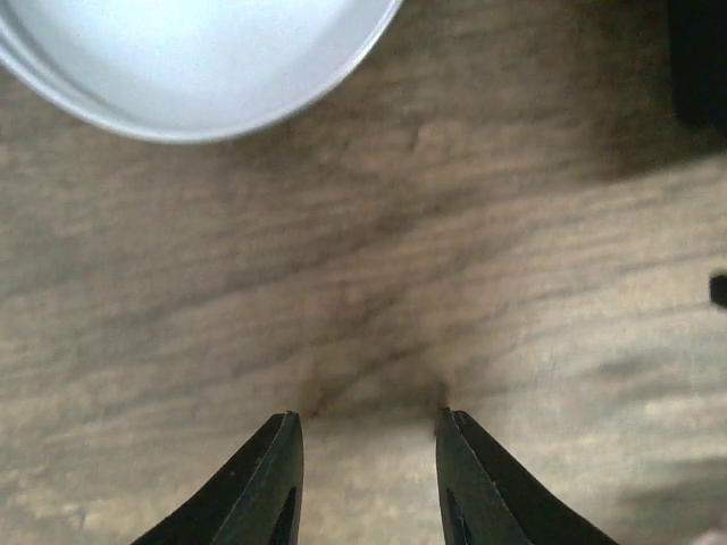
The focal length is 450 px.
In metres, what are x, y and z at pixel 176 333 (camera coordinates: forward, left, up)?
(0.099, 0.043, -0.013)

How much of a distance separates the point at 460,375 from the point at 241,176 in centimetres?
6.2

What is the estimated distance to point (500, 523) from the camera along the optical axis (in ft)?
0.20

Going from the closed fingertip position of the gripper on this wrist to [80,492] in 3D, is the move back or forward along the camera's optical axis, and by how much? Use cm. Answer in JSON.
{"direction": "forward", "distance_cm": 1.8}

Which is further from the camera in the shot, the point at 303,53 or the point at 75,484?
the point at 75,484

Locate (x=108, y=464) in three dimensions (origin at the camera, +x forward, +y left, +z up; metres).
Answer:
(0.110, 0.065, -0.047)

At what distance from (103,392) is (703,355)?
0.13 m

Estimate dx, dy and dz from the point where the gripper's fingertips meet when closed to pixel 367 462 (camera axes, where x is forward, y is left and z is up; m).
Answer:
(0.008, 0.001, -0.009)

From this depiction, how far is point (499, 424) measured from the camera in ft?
0.32

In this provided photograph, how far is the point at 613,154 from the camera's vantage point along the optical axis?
0.08 meters

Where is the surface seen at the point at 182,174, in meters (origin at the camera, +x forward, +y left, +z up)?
(0.090, 0.038, 0.021)

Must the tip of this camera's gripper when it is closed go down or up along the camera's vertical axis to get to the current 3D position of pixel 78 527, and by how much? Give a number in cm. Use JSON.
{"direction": "down", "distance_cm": 3.1}

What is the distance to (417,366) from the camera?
3.78 inches

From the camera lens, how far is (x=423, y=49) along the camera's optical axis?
80mm

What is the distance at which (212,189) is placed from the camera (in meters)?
0.09

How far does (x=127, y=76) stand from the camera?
0.08 m

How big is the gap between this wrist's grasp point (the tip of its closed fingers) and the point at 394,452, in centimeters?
1.1

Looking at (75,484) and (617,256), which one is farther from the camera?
(75,484)

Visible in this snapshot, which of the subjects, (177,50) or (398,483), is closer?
(177,50)

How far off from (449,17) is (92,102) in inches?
2.69

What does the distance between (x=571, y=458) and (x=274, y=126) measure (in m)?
0.10

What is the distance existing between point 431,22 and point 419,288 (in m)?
0.05

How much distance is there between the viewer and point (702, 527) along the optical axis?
0.10 metres

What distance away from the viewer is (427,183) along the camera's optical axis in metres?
0.09

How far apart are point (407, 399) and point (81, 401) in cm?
7.8
